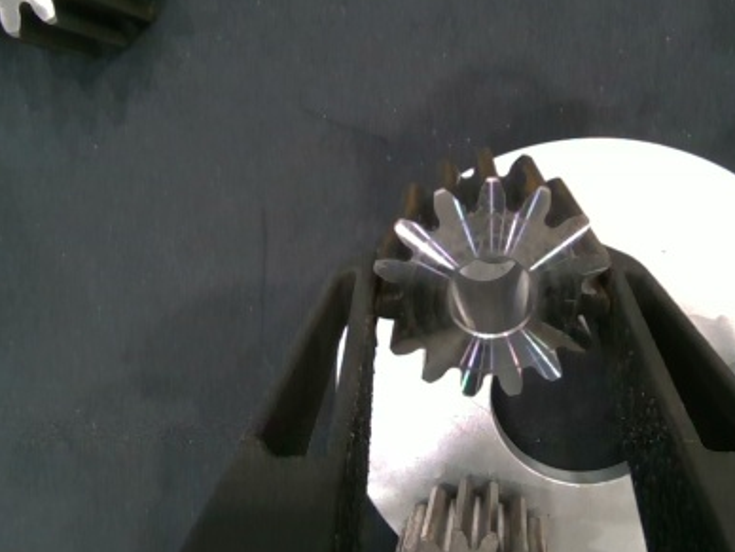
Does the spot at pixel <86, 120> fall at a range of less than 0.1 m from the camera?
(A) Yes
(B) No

B

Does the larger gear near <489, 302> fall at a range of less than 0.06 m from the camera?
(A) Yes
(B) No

B

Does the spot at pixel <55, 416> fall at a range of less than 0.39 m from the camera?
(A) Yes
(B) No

A

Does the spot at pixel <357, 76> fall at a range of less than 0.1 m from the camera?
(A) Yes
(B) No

B

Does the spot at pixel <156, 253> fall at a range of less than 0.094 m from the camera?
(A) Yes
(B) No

B

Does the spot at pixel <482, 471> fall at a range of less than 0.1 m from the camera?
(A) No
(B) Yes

A

